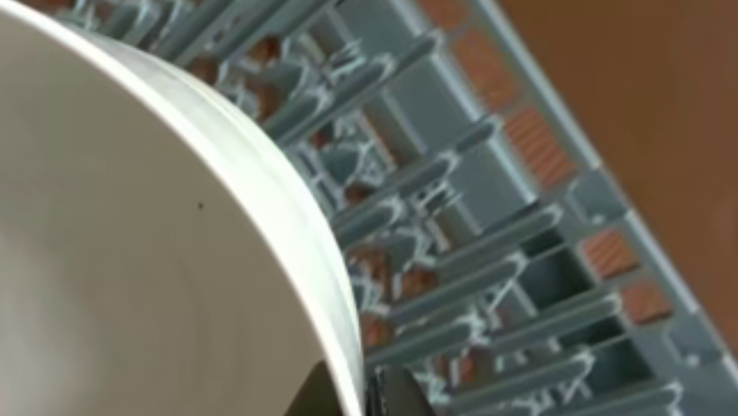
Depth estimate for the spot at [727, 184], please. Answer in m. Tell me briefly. The estimated depth of the spot at [727, 184] from the camera is 0.57 metres.
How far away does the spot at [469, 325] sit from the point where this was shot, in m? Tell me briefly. The distance between the lens and the spot at [469, 325] is 0.38 metres.
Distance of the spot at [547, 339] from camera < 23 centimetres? No
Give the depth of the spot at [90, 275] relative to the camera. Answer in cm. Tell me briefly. The range from the camera to the spot at [90, 275] is 14 centimetres.
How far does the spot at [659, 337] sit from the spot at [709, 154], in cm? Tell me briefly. distance from the spot at [709, 154] to the spot at [659, 337] is roughly 21 centimetres
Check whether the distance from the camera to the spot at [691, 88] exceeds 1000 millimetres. No
